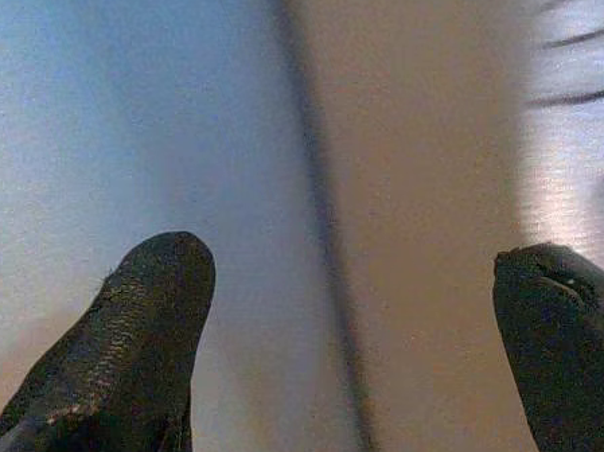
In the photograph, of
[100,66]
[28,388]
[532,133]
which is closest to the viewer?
[28,388]

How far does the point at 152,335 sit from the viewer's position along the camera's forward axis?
0.233ft

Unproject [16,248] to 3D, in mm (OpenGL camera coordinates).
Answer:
(-75, -6, -145)

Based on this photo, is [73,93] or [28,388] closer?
[28,388]

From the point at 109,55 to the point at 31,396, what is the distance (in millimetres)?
121

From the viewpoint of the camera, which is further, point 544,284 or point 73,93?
point 73,93

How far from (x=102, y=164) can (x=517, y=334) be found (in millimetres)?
125

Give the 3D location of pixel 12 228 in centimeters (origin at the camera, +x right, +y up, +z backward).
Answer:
(-7.5, -0.1, -14.3)

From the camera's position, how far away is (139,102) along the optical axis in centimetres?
17.0

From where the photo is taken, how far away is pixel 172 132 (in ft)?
0.597

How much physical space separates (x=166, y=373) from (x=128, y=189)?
0.109 metres

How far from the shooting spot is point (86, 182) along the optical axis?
161mm

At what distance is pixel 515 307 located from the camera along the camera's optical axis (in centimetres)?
9.2

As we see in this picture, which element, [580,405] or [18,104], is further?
[18,104]

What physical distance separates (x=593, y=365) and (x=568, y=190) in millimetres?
72

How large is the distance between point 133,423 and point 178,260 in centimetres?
2.8

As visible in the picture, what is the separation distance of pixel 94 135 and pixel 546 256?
0.128 metres

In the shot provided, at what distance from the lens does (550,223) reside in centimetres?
13.3

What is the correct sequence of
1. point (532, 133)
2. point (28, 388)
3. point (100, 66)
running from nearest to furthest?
1. point (28, 388)
2. point (532, 133)
3. point (100, 66)

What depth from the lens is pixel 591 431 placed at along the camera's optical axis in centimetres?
7.0

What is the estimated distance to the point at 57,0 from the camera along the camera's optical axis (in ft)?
0.472

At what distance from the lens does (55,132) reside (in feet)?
0.493

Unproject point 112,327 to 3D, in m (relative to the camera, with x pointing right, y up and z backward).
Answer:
(-0.024, -0.013, -0.070)
